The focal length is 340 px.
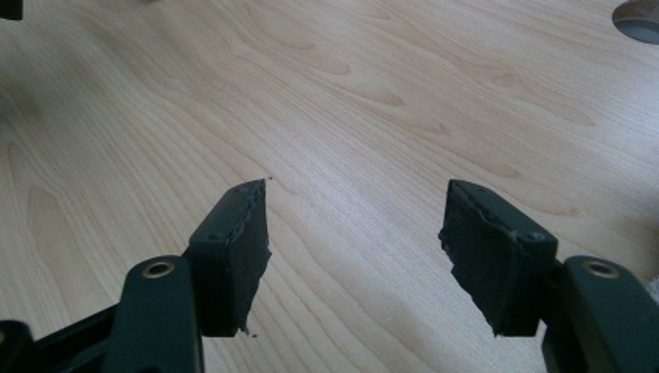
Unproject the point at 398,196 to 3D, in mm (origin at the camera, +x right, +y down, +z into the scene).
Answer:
(40, 6, 193)

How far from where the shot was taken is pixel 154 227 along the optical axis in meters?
0.21

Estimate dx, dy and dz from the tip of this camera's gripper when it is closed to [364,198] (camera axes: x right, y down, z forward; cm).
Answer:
(1.2, 0.0, 8.4)

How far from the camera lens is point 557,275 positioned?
0.07 metres

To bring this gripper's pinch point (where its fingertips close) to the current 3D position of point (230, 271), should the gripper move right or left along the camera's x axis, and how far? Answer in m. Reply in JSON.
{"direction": "left", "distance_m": 0.029}

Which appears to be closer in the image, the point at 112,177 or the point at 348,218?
the point at 348,218

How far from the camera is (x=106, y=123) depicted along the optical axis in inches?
10.27

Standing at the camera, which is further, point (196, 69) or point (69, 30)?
point (69, 30)

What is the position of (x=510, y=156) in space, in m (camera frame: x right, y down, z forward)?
(0.106, -0.017, 0.195)

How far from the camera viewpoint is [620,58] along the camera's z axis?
0.712 ft

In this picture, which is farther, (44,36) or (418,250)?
(44,36)

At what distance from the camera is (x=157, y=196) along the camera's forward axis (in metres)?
0.22

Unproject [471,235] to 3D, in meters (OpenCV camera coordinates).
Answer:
(0.036, 0.012, 0.085)

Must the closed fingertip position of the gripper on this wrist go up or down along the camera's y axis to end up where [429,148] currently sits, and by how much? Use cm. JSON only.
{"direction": "up", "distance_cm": 3.0}

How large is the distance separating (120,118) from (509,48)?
0.961ft

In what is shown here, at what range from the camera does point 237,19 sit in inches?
11.84

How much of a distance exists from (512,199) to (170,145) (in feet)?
0.73

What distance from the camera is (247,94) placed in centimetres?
25.3

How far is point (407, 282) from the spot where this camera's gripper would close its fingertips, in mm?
77

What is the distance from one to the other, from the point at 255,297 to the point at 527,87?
0.690 feet

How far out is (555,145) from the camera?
0.636 feet

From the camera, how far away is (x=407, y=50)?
0.25 m

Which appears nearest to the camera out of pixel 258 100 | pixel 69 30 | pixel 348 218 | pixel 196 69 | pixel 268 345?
pixel 268 345

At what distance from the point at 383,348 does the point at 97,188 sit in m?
0.21

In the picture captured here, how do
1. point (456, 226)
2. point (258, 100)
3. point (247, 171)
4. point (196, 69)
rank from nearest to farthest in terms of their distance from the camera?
point (456, 226) < point (247, 171) < point (258, 100) < point (196, 69)

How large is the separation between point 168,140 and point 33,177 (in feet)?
0.34

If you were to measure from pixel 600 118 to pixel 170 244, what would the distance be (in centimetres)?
26.6
